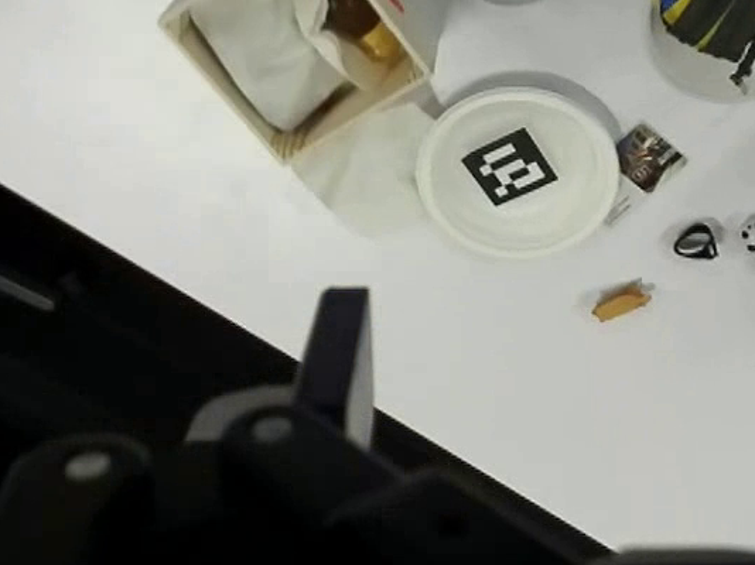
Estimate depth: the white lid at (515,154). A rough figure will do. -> 79 cm.
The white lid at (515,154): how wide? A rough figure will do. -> 15 cm.
